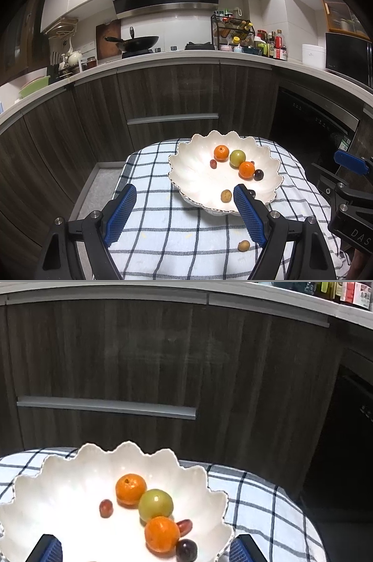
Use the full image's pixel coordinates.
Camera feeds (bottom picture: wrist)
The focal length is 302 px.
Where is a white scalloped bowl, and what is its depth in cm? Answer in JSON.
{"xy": [28, 511], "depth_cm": 38.0}
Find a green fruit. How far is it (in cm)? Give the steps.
Position in the image: (155, 505)
Edge pixels: (138, 509), (172, 500)
Size in the image = √((172 − 138)² + (509 − 500)²) = 35 px
Physical size ≈ 4.6 cm
Depth = focal length × physical size ÷ size in the image = 302 × 4.6 ÷ 35 = 39.7 cm
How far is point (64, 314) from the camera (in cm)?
76.8
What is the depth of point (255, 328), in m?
0.726
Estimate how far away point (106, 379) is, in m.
0.865
